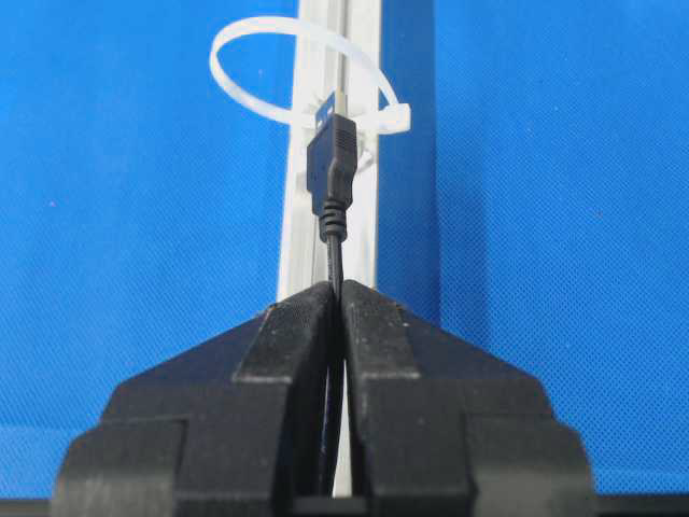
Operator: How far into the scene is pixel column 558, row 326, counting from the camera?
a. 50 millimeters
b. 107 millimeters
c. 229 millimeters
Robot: c. 229 millimeters
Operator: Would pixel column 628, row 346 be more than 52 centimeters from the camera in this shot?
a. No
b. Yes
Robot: a. No
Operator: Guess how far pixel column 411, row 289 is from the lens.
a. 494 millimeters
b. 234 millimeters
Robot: b. 234 millimeters
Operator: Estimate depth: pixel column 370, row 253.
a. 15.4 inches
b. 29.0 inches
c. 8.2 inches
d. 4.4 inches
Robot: c. 8.2 inches
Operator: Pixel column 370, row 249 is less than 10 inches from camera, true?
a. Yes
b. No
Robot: a. Yes
